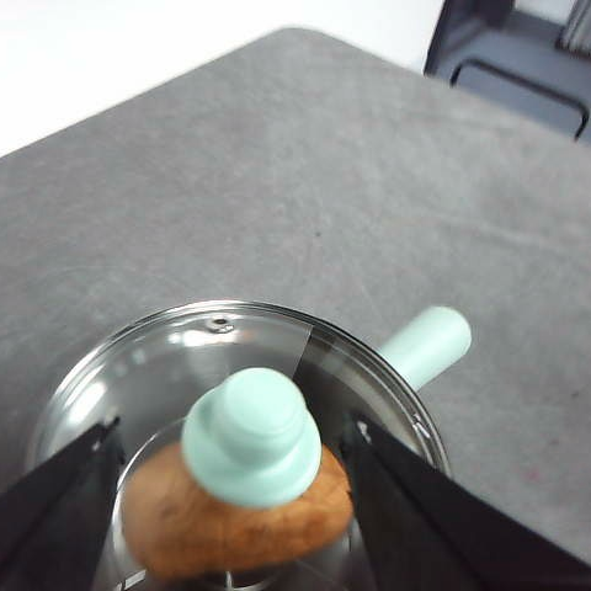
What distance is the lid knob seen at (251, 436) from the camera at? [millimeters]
179 mm.
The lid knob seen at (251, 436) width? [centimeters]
4.5 cm.
